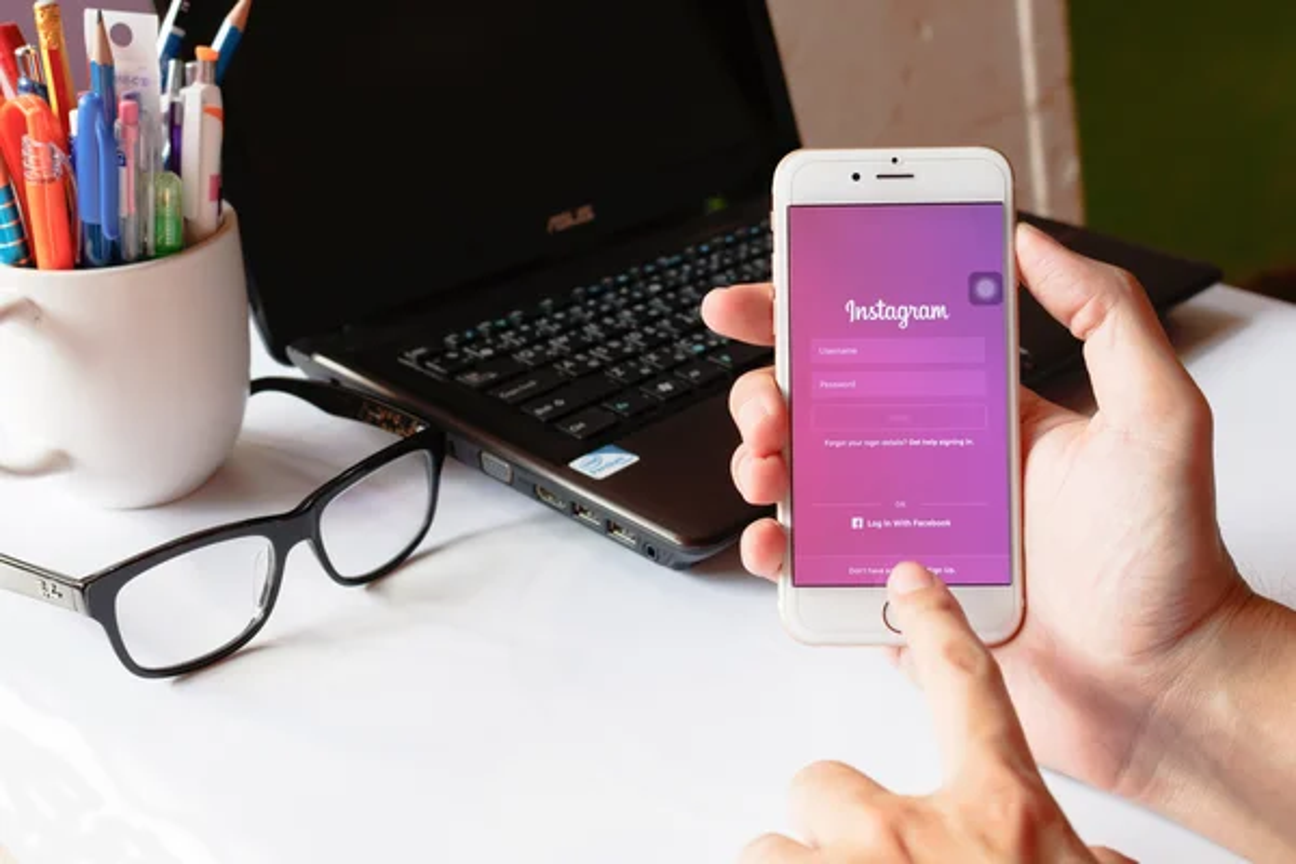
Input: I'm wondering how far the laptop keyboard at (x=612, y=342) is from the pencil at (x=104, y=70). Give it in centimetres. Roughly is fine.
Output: Taking depth into account, the pencil at (x=104, y=70) and the laptop keyboard at (x=612, y=342) are 23 centimetres apart.
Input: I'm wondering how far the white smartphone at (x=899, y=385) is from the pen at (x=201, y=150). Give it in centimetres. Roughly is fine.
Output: Taking depth into account, the pen at (x=201, y=150) and the white smartphone at (x=899, y=385) are 26 centimetres apart.
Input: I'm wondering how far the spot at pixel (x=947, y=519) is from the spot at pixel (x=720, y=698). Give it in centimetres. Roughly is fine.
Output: Taking depth into account, the spot at pixel (x=720, y=698) and the spot at pixel (x=947, y=519) are 10 centimetres apart.
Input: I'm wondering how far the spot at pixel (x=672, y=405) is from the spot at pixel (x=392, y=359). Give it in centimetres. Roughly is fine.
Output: Taking depth into account, the spot at pixel (x=392, y=359) and the spot at pixel (x=672, y=405) are 12 centimetres apart.
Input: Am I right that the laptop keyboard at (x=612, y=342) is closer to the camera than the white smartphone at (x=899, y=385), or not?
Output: Nope
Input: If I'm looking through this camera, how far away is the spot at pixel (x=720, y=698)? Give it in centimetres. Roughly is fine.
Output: The spot at pixel (x=720, y=698) sits 72 centimetres from the camera.
